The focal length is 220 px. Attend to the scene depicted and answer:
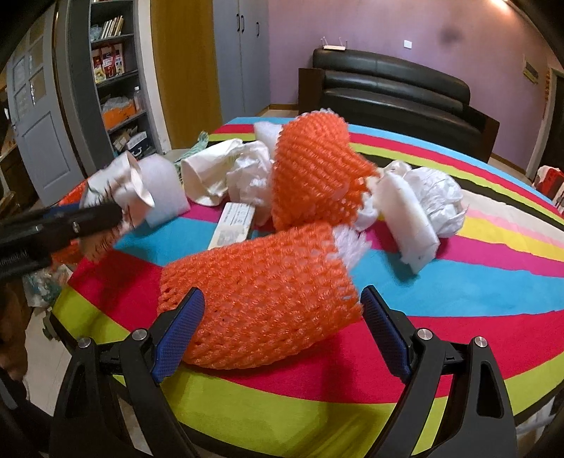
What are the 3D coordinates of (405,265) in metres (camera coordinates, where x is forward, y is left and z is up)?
(0.176, -0.110, -0.030)

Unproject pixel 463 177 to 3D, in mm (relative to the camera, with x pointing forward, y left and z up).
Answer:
(297, -335, 103)

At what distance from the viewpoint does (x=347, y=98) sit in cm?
136.9

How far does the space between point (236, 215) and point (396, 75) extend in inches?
89.58

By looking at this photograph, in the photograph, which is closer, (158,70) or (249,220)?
(249,220)

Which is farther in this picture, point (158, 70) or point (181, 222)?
point (158, 70)

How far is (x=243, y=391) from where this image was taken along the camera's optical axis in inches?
4.32

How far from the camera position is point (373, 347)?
0.13 metres

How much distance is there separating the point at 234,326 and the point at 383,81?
7.260 feet

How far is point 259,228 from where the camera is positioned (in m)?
0.21

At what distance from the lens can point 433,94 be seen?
141.0cm

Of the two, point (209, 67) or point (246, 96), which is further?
point (246, 96)

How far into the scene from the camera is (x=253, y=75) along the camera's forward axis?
156.9cm

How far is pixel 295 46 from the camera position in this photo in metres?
1.67

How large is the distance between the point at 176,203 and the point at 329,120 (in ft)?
0.59

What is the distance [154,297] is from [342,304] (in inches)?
5.94

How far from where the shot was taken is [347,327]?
0.461ft
